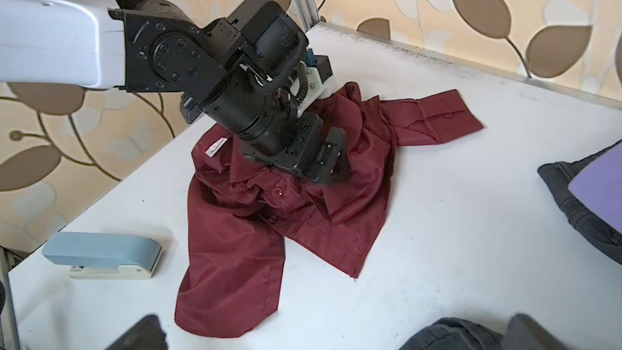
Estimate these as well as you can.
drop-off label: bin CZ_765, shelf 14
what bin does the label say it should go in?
it should go in bin CZ_765.
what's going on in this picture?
a black and white robot arm is reaching down to a crumpled dark red shirt on a white table, with a stapler and some other fabric nearby.
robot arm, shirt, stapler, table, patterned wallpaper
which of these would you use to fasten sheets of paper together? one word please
stapler
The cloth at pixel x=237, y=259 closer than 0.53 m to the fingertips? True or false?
True
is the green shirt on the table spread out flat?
no, it's dark red and crumpled
